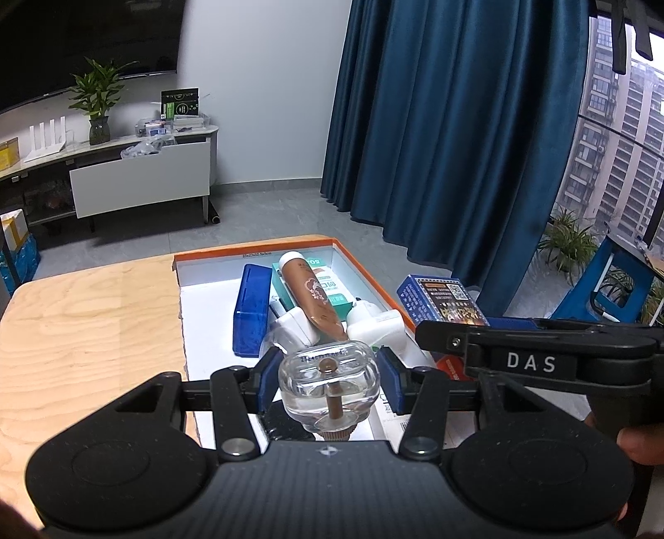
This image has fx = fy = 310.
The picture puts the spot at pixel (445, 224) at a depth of 1.23 metres.
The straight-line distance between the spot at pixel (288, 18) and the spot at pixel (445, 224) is 1.39 metres.
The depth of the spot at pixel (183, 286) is 0.39 metres.
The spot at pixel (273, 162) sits 1.79 metres from the camera.
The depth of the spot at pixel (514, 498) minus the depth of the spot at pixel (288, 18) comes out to -1.25 metres.
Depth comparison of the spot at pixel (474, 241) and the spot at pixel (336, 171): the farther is the spot at pixel (336, 171).
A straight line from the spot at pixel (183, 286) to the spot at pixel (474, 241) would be 1.04 metres long.
